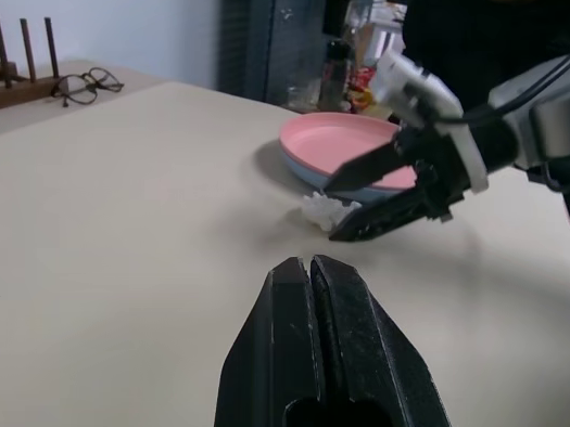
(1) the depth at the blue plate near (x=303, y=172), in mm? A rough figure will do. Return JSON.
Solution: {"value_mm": 429}
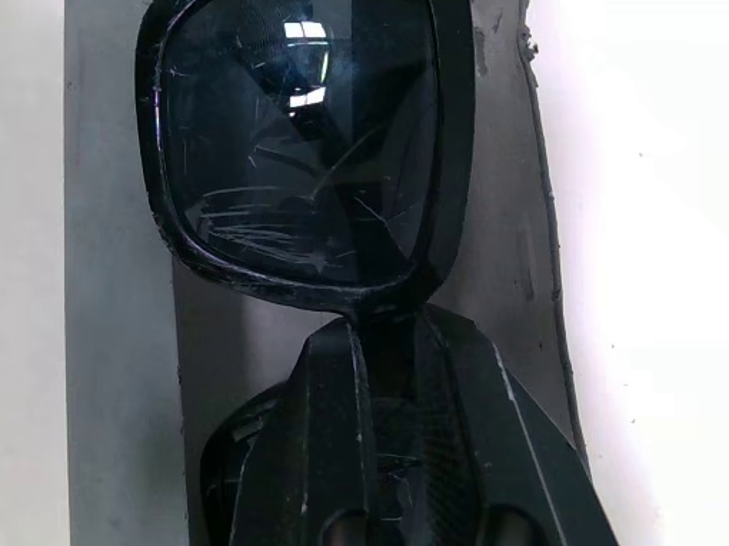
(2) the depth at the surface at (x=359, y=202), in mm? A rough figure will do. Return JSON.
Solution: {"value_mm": 93}
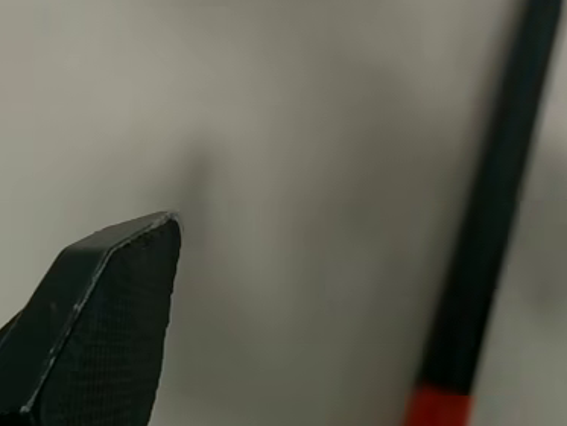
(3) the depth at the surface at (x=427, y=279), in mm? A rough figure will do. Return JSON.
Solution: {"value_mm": 116}
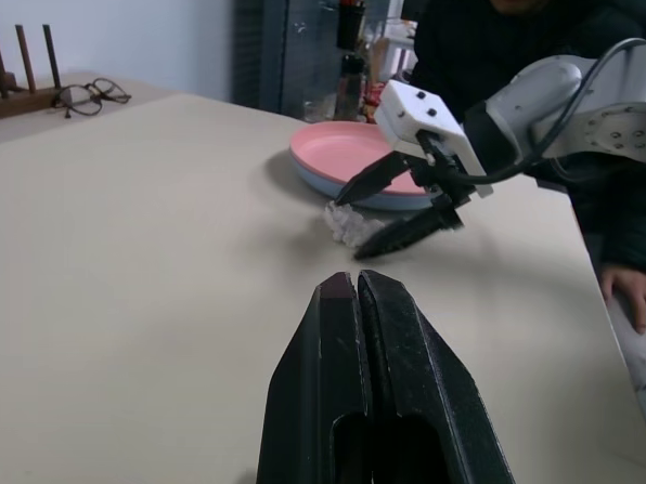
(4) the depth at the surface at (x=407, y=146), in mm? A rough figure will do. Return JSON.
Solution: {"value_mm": 287}
